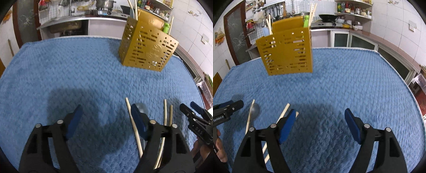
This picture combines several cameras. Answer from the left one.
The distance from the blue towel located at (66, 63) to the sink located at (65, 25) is 894 mm.
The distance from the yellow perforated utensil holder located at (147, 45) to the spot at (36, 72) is 301 mm.
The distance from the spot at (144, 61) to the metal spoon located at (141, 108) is 135 mm.
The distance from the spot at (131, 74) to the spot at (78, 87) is 134 mm.
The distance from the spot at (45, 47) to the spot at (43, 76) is 167 mm.
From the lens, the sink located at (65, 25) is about 687 mm away.
